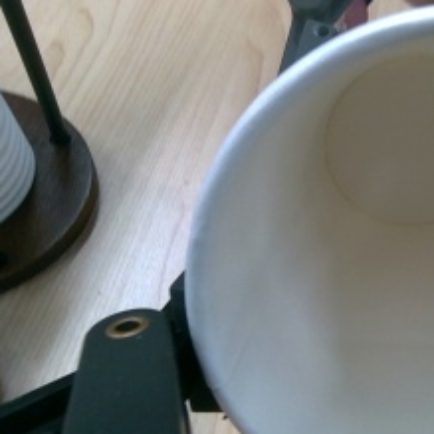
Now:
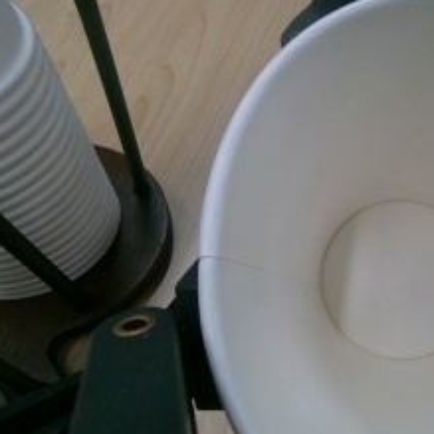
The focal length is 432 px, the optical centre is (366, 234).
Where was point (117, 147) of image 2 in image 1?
[30, 96]
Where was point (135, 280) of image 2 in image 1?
[57, 235]
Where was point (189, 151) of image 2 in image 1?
[114, 101]
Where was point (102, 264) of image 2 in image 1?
[15, 218]
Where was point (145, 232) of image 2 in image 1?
[66, 184]
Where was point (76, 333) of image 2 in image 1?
out of view
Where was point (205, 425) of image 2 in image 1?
hidden
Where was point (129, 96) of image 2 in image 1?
[41, 40]
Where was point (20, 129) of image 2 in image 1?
out of view
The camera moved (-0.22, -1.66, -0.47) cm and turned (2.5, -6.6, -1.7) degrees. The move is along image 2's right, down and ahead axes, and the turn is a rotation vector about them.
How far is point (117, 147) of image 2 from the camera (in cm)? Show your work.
Match in image 1: (30, 96)
Lens distortion: too large to triangulate
Depth by eye: about 24.7 cm
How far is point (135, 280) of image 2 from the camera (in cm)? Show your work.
Match in image 1: (57, 235)
Lens distortion: too large to triangulate
Depth by eye: about 19.8 cm
